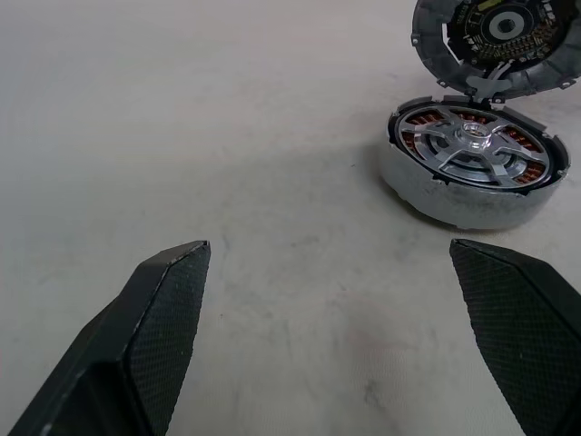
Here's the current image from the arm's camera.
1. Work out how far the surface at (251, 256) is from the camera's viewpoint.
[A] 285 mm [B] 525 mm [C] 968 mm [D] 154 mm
[D]
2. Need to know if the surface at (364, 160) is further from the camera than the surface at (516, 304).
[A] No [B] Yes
[B]
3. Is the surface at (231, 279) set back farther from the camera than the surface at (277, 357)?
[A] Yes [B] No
[A]
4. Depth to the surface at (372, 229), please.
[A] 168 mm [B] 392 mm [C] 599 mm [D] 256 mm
[A]
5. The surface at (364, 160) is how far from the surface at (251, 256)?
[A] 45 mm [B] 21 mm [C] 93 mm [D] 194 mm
[C]
